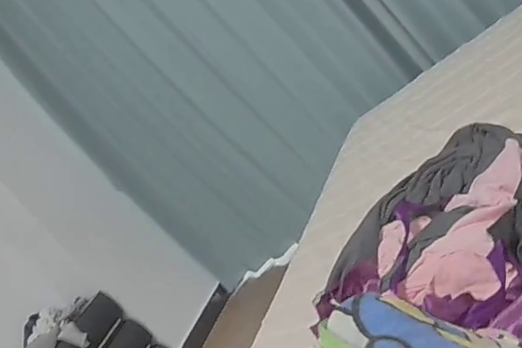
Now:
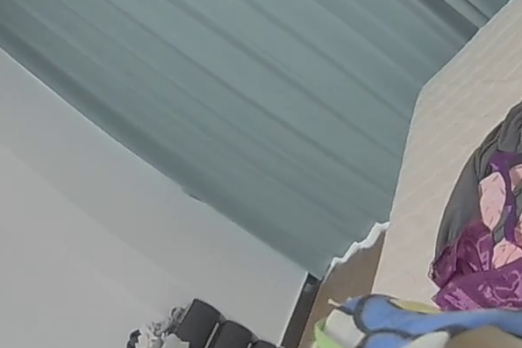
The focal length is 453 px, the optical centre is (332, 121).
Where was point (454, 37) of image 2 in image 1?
[397, 76]
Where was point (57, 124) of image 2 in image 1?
out of view
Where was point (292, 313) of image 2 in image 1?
[197, 320]
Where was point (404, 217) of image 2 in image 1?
[310, 247]
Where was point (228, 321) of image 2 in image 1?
[130, 319]
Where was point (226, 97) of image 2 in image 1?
[166, 94]
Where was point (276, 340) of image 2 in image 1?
[175, 346]
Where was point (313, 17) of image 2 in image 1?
[265, 30]
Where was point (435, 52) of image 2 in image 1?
[376, 88]
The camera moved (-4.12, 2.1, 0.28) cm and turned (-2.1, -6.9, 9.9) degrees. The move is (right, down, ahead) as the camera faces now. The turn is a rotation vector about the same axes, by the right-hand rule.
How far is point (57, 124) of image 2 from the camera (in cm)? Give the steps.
Same point in image 1: out of view, so can't triangulate
Estimated depth ≈ 208.3 cm
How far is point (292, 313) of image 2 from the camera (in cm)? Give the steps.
Same point in image 1: (197, 320)
Lens distortion: too large to triangulate
Estimated depth ≈ 221.4 cm
